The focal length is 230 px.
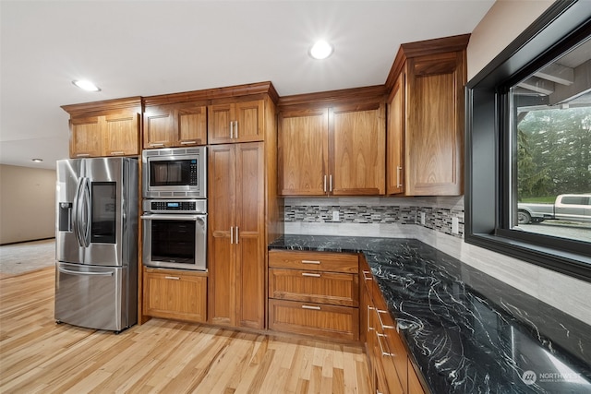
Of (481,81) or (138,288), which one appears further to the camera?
(138,288)

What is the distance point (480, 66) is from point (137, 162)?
2.93 m

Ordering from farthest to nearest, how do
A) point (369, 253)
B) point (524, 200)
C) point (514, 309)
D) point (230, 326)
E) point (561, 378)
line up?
point (230, 326) > point (369, 253) > point (524, 200) > point (514, 309) > point (561, 378)

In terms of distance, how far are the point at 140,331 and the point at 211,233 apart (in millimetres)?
1226

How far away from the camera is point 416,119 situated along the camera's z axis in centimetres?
157

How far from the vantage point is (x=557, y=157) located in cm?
102

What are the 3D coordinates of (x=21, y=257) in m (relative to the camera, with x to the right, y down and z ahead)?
(-6.07, 1.35, 5.04)

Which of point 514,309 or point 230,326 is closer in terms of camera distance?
point 514,309

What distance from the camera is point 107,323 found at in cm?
223

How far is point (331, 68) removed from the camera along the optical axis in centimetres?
184

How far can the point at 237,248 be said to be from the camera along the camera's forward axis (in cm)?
215

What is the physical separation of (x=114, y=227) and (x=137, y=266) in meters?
0.45

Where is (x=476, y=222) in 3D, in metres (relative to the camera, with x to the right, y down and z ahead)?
(1.10, 0.16, 1.38)

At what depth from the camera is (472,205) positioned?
1386 millimetres

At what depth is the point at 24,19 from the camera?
1327 mm

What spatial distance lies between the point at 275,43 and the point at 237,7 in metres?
0.35

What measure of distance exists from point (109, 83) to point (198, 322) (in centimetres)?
239

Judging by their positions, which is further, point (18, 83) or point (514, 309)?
point (18, 83)

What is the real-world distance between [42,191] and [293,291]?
32.4 feet

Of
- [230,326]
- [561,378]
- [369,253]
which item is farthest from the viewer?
[230,326]

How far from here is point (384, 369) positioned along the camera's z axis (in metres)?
1.08

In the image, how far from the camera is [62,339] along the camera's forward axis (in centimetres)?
216

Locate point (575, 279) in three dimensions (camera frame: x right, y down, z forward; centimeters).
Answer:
(103, 30, 83)
